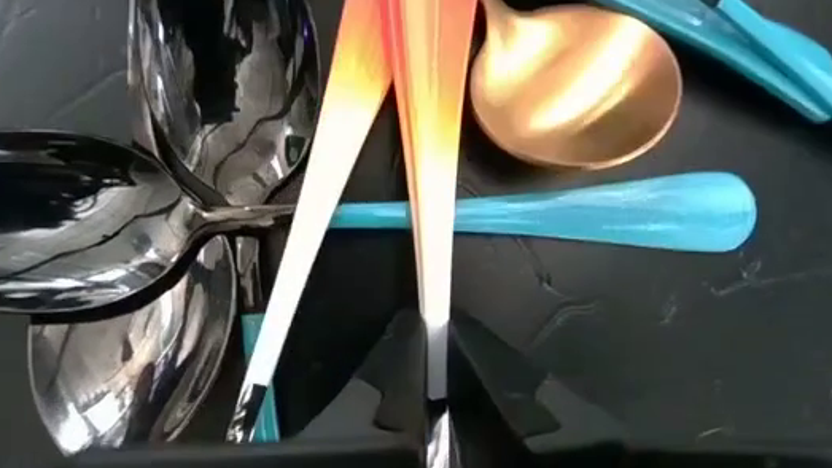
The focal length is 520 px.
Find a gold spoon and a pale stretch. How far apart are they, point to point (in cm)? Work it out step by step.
Gold spoon: at (571, 75), depth ≈ 11.2 cm
Pale stretch: at (433, 315), depth ≈ 9.9 cm
Difference in the image plane ≈ 6.0 cm
Depth difference = 11.2 − 9.9 = 1.3 cm
Total distance = √(difference in the image plane² + depth difference²) = √(6.0² + 1.3²) = 6.1 cm
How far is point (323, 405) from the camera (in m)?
0.113
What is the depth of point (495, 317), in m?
0.116
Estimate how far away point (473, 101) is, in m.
0.110
